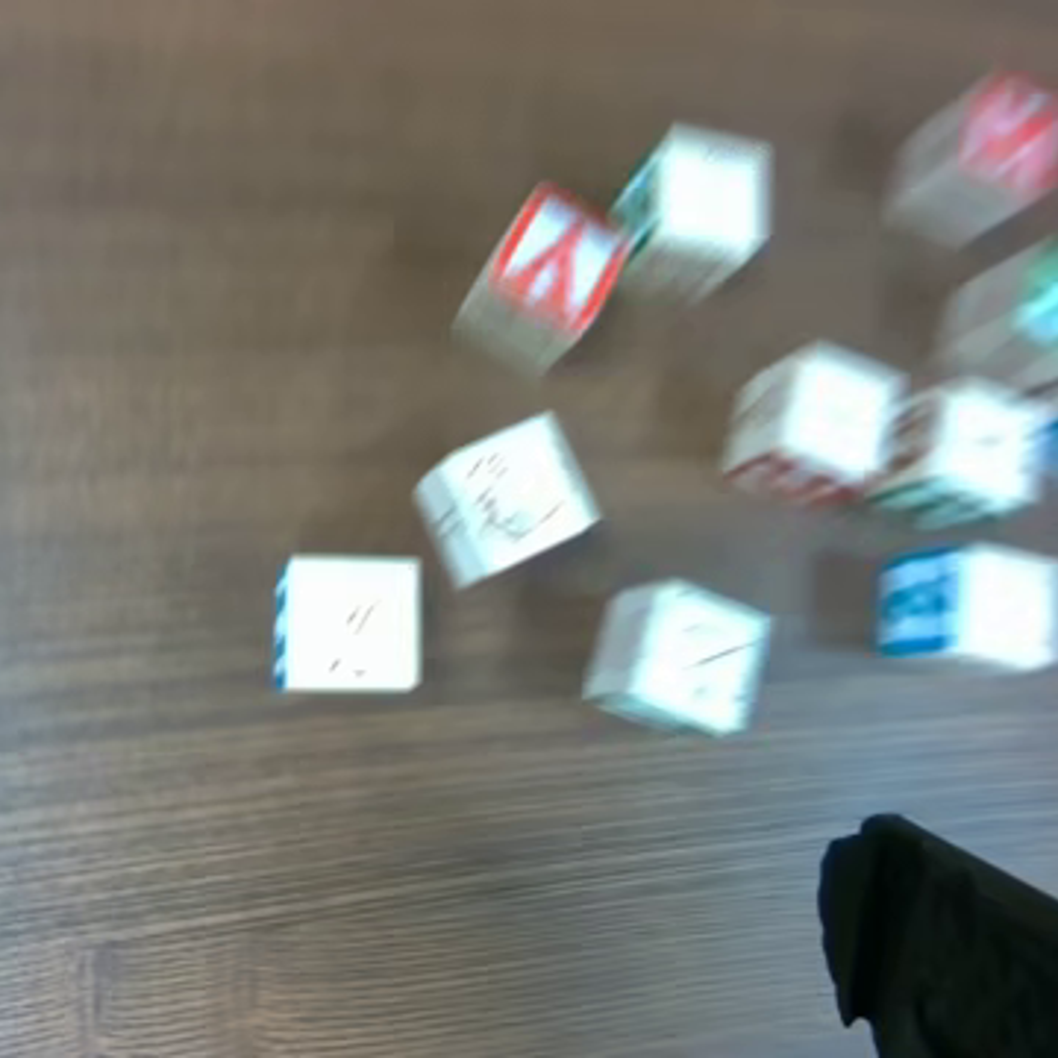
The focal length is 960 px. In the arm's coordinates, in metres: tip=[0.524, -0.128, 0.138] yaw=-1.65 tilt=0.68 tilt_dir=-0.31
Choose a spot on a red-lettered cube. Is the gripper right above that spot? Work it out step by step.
Red-lettered cube: pixel (548, 280)
Where the gripper would land: (281, 785)
Gap right in the image ≈ 0.059 m
Gap up in the image ≈ 0.125 m
Image right, in the arm's axes = (cos(yaw), sin(yaw)) = (cos(-1.65), sin(-1.65)) = (-0.079, -0.997)
Image up, in the arm's axes = (-sin(yaw), cos(yaw)) = (0.997, -0.079)
Move = gap right · image right + gap up · image up = 0.059 · (-0.079, -0.997) + 0.125 · (0.997, -0.079) = (0.120, -0.069) m
Goal = tip + move = (0.524, -0.128) + (0.120, -0.069) = (0.644, -0.197) m
Distance to move = √(0.120² + (-0.069)²) = 0.138 m
Lined up (within 0.02 m)? 0.138 ≥ 0.02, so no
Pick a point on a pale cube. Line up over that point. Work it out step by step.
Pale cube: pixel (506, 504)
Where the gripper would land: (281, 785)
Gap right in the image ≈ 0.049 m
Gap up in the image ≈ 0.067 m
Image right, in the arm's axes = (cos(yaw), sin(yaw)) = (cos(-1.65), sin(-1.65)) = (-0.079, -0.997)
Image up, in the arm's axes = (-sin(yaw), cos(yaw)) = (0.997, -0.079)
Move = gap right · image right + gap up · image up = 0.049 · (-0.079, -0.997) + 0.067 · (0.997, -0.079) = (0.063, -0.054) m
Goal = tip + move = (0.524, -0.128) + (0.063, -0.054) = (0.587, -0.182) m
Distance to move = √(0.063² + (-0.054)²) = 0.083 m
Lined up to begin with (within 0.02 m)? 0.083 ≥ 0.02, so no
